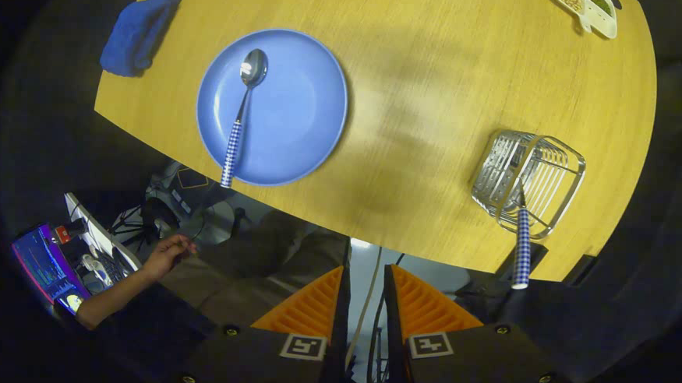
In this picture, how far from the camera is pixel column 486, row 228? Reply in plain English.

Pixel column 486, row 228 is at a depth of 0.300 metres.

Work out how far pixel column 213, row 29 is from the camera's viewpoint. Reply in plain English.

The distance between the lens and pixel column 213, row 29 is 0.278 metres.

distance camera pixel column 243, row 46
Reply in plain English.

The distance between the camera and pixel column 243, row 46 comes out to 0.256 metres.

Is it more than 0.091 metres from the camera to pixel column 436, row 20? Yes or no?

Yes

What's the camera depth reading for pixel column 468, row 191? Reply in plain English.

Measured from the camera, pixel column 468, row 191 is 0.288 metres away.

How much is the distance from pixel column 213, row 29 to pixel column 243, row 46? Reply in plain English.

Between pixel column 213, row 29 and pixel column 243, row 46, the distance is 0.104 metres.

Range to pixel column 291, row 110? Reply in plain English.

From where the picture was taken, pixel column 291, row 110 is about 0.290 metres away.

